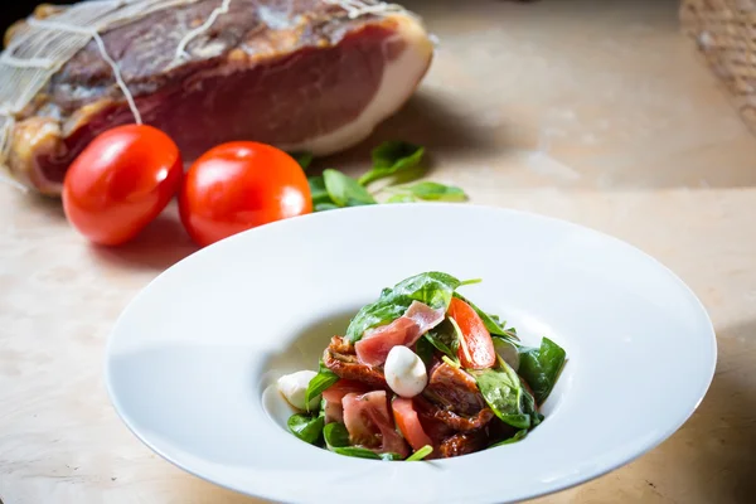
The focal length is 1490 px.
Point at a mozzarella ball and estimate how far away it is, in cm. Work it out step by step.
Position in the image: (405, 372)
Edges: (395, 347), (415, 395)
Span in pixels = √((415 − 395)² + (395 − 347)²) = 52 px
Real span ≈ 2.4 cm
Distance = focal length × real span / span in pixels = 1490 × 2.4 / 52 = 68.8 cm
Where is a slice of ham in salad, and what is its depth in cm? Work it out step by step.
Position in the image: (397, 333)
Edges: (357, 357), (442, 309)
Span in pixels = √((442 − 357)² + (357 − 309)²) = 98 px
Real span ≈ 4.6 cm
Distance = focal length × real span / span in pixels = 1490 × 4.6 / 98 = 69.9 cm
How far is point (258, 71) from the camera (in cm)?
102.8
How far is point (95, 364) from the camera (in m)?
0.828
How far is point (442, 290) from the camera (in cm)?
71.2
